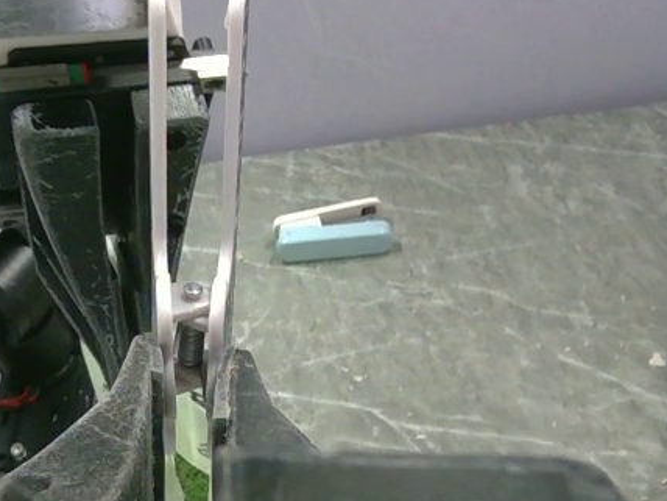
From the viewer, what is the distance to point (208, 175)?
0.734 metres

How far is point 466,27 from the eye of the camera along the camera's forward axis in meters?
0.711

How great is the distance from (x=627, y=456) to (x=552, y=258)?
191 millimetres

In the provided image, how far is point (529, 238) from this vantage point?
0.640 metres

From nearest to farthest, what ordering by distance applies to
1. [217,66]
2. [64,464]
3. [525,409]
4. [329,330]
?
[64,464], [217,66], [525,409], [329,330]

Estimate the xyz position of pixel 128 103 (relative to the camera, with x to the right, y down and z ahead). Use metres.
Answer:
(-0.057, -0.041, 0.184)

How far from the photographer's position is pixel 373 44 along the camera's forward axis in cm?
70.5

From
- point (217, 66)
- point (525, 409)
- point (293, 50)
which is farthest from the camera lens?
point (293, 50)

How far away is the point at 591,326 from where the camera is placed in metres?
0.565

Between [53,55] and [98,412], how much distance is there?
0.117 meters

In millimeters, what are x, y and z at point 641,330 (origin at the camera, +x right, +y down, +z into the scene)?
(236, 63, 562)

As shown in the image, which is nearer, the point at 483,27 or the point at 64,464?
the point at 64,464

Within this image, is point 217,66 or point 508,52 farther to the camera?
point 508,52

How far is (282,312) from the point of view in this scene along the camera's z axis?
58.7cm

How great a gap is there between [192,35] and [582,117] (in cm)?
42.0

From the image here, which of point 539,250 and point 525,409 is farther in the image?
point 539,250

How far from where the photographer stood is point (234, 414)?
99 millimetres

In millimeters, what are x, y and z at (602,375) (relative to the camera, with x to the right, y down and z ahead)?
(197, 93, 532)

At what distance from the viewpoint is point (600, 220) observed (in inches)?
25.66

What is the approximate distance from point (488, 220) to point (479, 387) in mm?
189

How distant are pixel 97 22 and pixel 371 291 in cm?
48.2

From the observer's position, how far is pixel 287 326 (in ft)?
1.892
